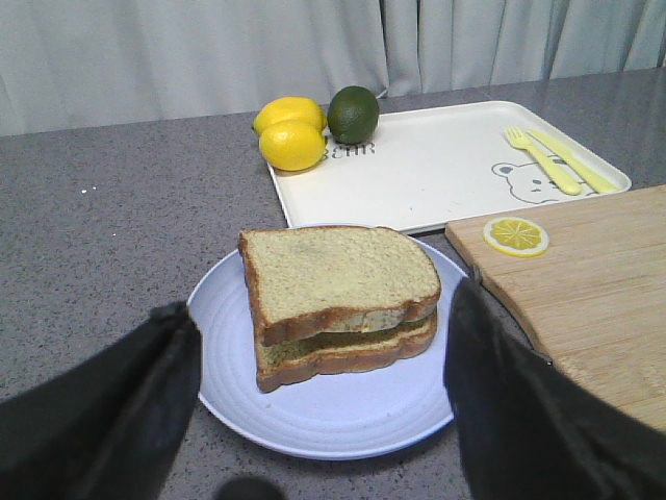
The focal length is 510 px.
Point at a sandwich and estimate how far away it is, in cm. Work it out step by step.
Location: (343, 296)
Opposite edges: (251, 311), (440, 285)
Size in pixels = √((440 − 251)² + (311 − 285)²) = 191 px
Physical size ≈ 13.6 cm
Depth = focal length × physical size / size in pixels = 510 × 13.6 / 191 = 36.3 cm
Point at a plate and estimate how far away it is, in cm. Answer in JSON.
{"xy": [370, 414], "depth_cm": 33.8}
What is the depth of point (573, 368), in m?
0.35
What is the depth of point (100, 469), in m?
0.07
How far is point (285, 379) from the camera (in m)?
0.35
